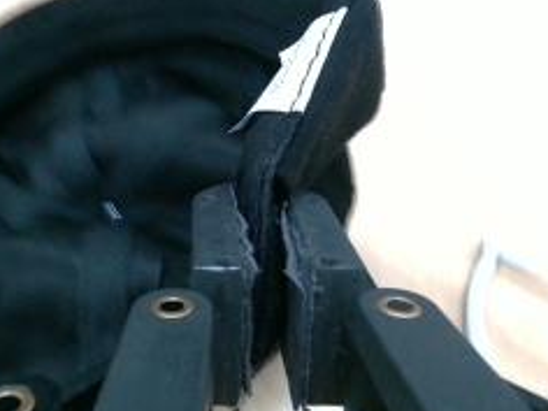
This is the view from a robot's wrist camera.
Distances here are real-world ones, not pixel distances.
How far is pixel (x=542, y=351) away from pixel (x=35, y=235)? Answer in a sentence. -> The vector from pixel (x=542, y=351) to pixel (x=35, y=235) has a length of 18.8 centimetres.
Please report the distance between the lens and pixel (x=35, y=235). Answer in a sentence. -> The range from the camera to pixel (x=35, y=235) is 19.1 centimetres.
Distance of pixel (x=542, y=375) from camera < 9.2 centimetres? -> Nope.
